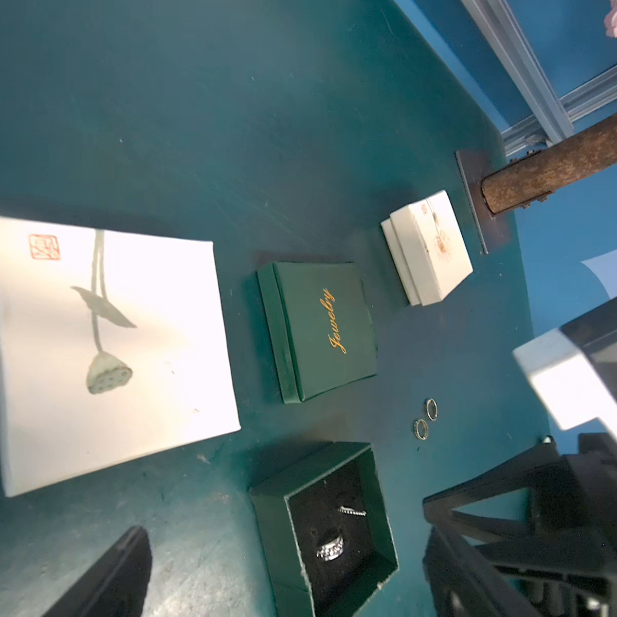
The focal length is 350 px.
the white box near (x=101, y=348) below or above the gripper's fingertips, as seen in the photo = above
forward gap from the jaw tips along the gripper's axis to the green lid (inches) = 6
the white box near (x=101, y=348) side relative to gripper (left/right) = left
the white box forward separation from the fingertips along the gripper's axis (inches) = 2
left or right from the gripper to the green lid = right
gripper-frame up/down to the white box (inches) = 1 up
